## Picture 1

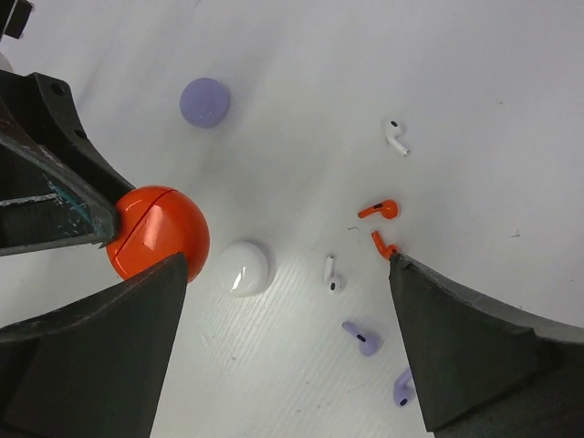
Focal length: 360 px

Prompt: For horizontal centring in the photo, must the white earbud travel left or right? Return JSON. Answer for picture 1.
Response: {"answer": "left"}

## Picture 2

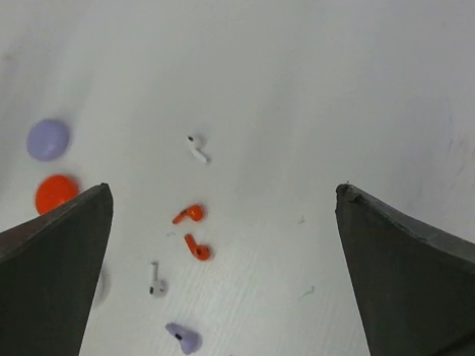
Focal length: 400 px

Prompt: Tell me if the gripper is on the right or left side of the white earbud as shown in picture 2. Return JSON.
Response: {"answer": "right"}

